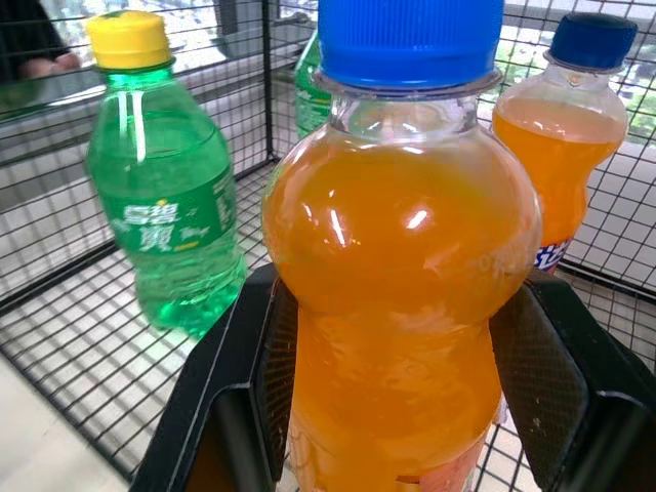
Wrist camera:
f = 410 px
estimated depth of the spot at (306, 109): 0.28 meters
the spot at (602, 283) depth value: 0.29 meters
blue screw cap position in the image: (408, 39)
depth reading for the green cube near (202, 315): Not in the image
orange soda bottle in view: YES
